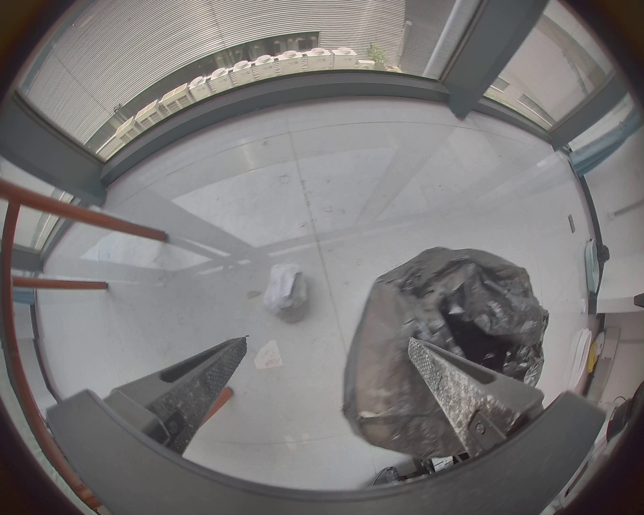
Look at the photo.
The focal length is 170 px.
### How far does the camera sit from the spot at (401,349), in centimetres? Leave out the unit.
10.8

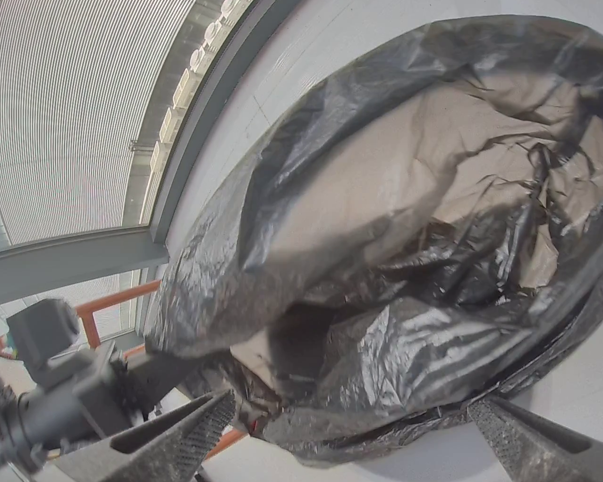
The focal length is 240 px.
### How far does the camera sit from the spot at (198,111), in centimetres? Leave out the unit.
64.4

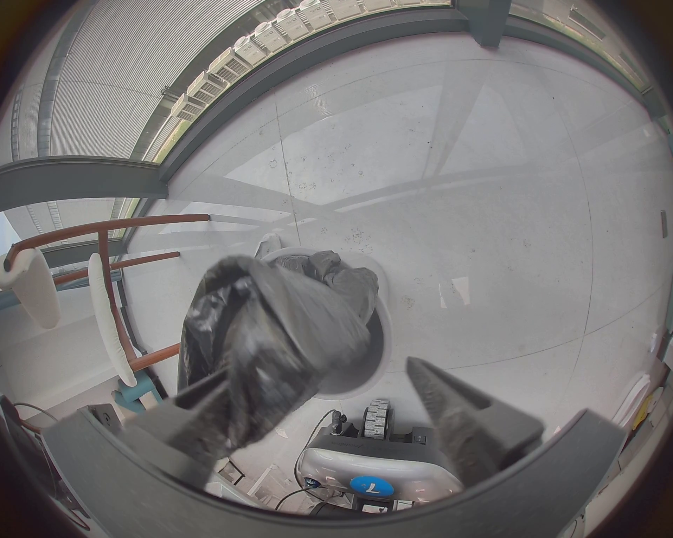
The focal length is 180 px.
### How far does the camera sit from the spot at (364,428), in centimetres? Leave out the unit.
38.3

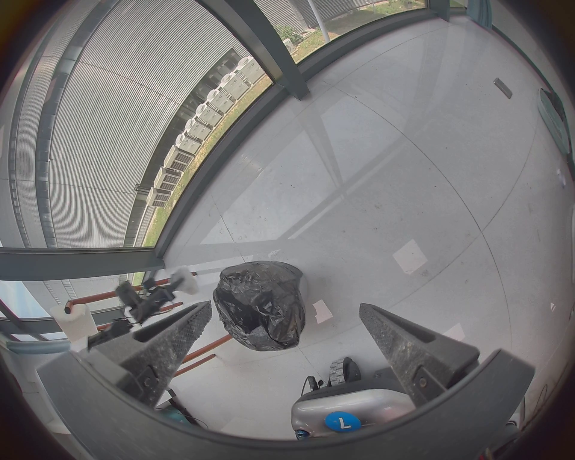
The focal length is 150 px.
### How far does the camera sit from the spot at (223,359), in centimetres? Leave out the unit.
74.7

